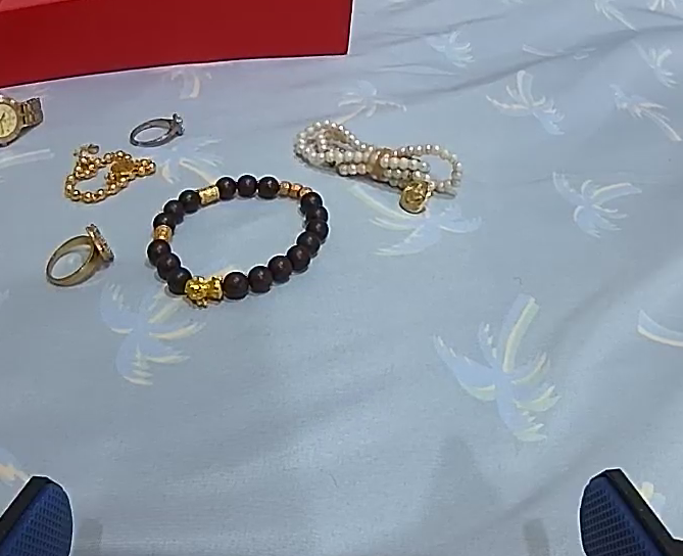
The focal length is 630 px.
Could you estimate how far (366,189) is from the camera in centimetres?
24.6

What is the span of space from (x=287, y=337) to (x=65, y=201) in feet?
0.372

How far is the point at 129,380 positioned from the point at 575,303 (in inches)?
5.66

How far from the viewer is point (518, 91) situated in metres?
0.317

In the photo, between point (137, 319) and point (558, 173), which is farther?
point (558, 173)

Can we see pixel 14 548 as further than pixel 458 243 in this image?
No

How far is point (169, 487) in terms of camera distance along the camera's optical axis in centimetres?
14.4

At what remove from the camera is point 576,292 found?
20.7cm

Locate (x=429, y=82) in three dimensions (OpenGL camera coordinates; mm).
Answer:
(47, 106, -328)

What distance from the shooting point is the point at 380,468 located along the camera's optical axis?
0.499 feet

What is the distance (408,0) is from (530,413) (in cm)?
33.2

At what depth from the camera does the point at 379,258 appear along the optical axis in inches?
8.43

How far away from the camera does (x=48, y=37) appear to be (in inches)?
11.59

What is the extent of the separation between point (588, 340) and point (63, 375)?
0.160m

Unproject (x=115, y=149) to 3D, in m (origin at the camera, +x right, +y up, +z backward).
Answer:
(-0.098, 0.057, -0.260)

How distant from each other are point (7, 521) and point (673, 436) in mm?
169

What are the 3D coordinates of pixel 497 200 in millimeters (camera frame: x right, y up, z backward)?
(62, 31, -246)

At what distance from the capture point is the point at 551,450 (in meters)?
0.158

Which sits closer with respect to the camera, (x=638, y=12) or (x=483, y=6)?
(x=483, y=6)

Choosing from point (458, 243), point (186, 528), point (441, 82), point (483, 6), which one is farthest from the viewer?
point (483, 6)

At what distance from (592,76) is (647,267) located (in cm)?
17.2

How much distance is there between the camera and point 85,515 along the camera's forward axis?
135mm

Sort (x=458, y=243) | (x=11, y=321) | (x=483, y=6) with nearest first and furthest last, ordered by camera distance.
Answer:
(x=11, y=321), (x=458, y=243), (x=483, y=6)
